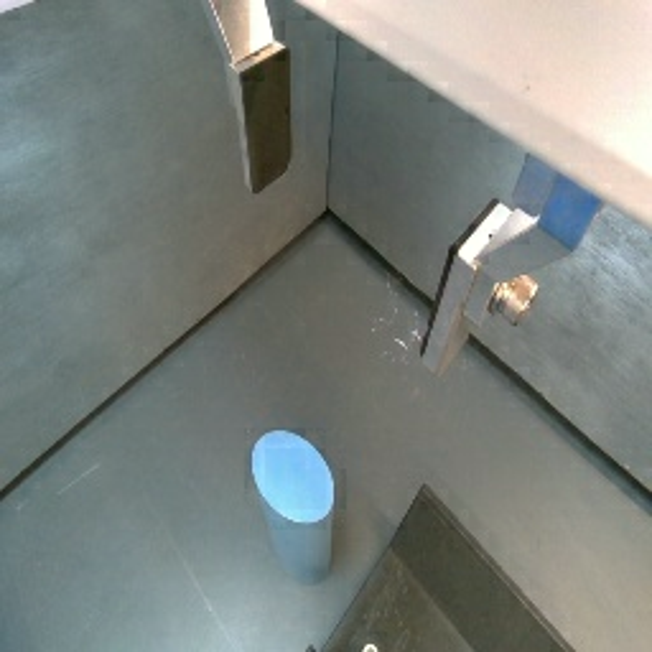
depth of the point at 225,126	35 centimetres
the point at 311,205 depth from viewpoint	40 centimetres
depth at the point at 612,625	24 centimetres
